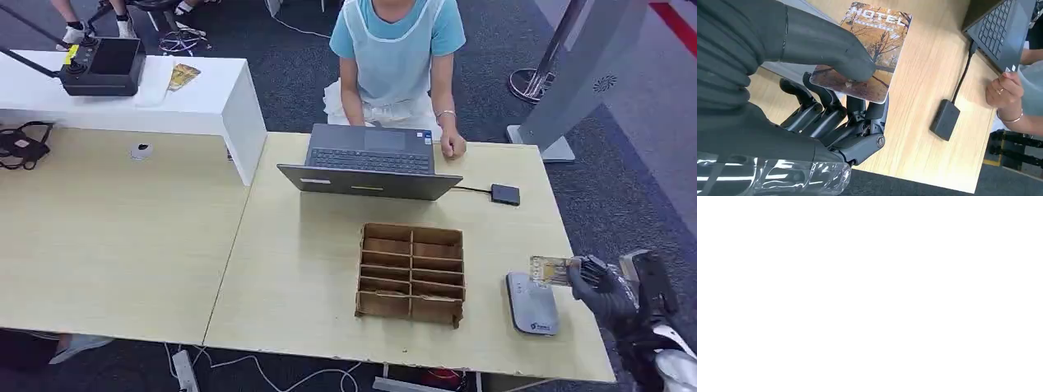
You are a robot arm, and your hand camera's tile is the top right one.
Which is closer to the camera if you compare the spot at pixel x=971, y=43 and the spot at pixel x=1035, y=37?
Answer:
The spot at pixel x=971, y=43
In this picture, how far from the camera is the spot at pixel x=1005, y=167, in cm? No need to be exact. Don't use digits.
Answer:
Two hundred ten centimetres
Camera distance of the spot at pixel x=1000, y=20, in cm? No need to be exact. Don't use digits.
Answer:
Forty-two centimetres
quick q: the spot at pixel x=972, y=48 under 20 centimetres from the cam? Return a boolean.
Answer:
False
